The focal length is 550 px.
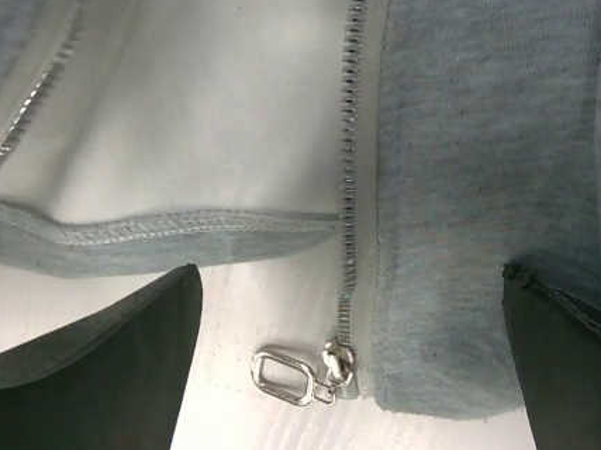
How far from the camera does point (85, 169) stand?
0.600ft

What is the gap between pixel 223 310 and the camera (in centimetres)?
19.0

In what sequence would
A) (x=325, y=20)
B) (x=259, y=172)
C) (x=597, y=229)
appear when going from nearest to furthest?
1. (x=597, y=229)
2. (x=325, y=20)
3. (x=259, y=172)

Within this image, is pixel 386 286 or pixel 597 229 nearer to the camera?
pixel 597 229

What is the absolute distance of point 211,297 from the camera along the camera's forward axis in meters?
0.19

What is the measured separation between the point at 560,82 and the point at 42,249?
17.0 cm

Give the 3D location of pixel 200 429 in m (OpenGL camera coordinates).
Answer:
(-0.036, -0.075, -0.208)

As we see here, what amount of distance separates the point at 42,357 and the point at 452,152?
10.0 centimetres

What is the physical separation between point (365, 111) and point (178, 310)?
7.0 centimetres

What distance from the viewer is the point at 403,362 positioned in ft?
0.55

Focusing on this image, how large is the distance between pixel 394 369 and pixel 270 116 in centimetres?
8.7

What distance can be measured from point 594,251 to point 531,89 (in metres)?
0.04

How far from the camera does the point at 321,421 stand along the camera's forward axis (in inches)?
7.57

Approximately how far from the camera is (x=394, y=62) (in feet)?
0.46

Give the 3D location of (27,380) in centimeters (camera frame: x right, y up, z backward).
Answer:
(-3.7, -2.1, -7.9)

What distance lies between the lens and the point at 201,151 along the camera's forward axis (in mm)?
170

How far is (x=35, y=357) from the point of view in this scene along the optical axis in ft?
0.30

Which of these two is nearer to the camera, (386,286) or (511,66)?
(511,66)

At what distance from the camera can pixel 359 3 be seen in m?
0.14

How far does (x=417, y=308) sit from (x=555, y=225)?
0.05 metres

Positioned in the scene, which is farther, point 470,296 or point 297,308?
point 297,308

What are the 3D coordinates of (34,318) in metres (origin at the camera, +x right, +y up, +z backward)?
(-0.097, -0.034, -0.212)

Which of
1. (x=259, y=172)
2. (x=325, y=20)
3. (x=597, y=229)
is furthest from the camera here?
(x=259, y=172)
